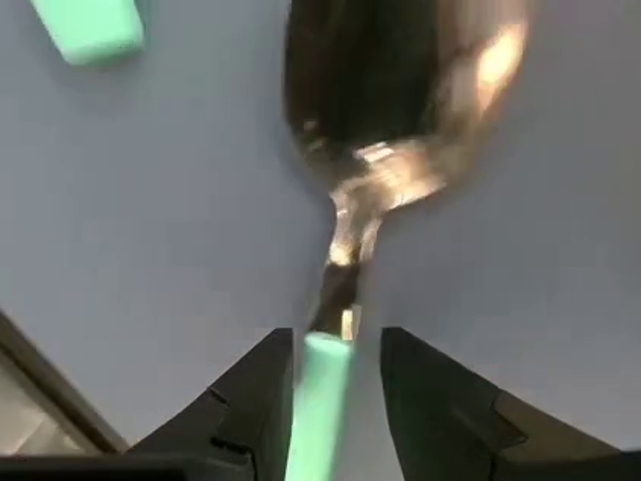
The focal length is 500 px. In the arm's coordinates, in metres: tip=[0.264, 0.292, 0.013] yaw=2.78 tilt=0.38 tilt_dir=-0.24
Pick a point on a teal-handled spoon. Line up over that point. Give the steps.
Teal-handled spoon: at (342, 199)
Spot straight below the gripper: (357, 344)
Gap right in the picture ≈ -0.004 m
Gap up in the picture ≈ 0.034 m
Picture right, in the arm's axes = (cos(yaw), sin(yaw)) = (cos(2.78), sin(2.78)) = (-0.935, 0.354)
Picture up, in the arm's axes = (-sin(yaw), cos(yaw)) = (-0.354, -0.935)
Move = gap right × picture right + gap up × picture up = -0.004 × (-0.935, 0.354) + 0.034 × (-0.354, -0.935) = (-0.008, -0.033) m
Target = tip + move = (0.264, 0.292) + (-0.008, -0.033) = (0.256, 0.259) m
Distance to move = √((-0.008)² + (-0.033)²) = 0.034 m
Lined up before moving (within 0.02 m)? 0.034 ≥ 0.02, so no
